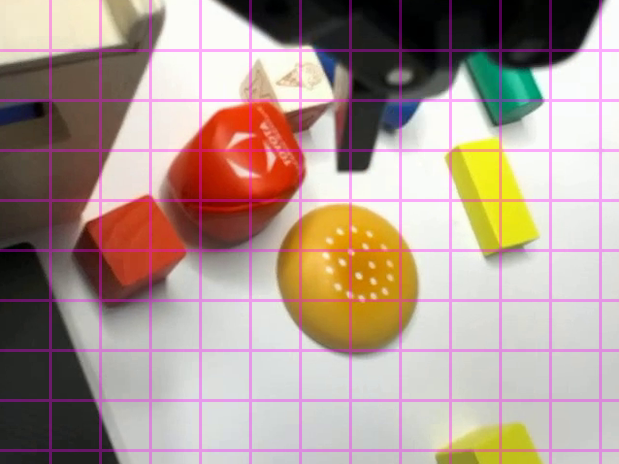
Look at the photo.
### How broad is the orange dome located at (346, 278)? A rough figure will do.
About 0.07 m, judging by the image.

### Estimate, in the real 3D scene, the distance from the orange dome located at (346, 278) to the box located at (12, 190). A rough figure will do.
Best guess: 0.14 m.

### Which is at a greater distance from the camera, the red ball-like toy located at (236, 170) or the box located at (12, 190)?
That's the red ball-like toy.

